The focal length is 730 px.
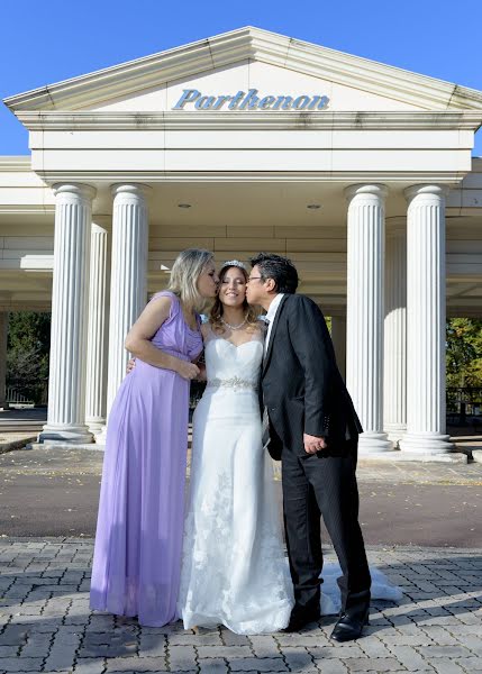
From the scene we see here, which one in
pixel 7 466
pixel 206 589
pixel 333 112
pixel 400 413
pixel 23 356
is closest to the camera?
pixel 206 589

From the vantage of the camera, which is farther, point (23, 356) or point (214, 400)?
point (23, 356)

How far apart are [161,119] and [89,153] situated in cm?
164

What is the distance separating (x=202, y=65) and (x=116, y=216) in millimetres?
3542

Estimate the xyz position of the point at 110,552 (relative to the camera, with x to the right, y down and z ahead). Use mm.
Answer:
(-759, 1253, 4238)

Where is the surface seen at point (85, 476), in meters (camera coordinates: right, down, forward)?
(-2.38, 2.15, 11.18)

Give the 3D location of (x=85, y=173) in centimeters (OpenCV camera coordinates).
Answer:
(-319, -336, 1496)

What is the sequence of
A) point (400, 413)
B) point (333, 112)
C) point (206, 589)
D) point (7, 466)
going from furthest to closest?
1. point (400, 413)
2. point (333, 112)
3. point (7, 466)
4. point (206, 589)

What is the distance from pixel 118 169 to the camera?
14844mm

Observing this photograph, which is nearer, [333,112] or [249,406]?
[249,406]

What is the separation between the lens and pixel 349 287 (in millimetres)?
15008

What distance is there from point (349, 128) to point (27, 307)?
2043cm

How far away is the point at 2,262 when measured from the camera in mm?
18625

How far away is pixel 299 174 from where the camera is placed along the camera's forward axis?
14.8 m

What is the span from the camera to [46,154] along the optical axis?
14.8 metres

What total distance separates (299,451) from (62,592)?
78.7 inches

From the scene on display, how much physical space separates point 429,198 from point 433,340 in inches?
114

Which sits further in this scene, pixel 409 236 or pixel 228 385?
pixel 409 236

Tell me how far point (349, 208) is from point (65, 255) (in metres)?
6.02

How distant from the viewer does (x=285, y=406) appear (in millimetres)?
4125

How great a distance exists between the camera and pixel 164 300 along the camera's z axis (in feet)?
14.3

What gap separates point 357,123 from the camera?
14.5m

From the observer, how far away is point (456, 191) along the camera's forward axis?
16078mm
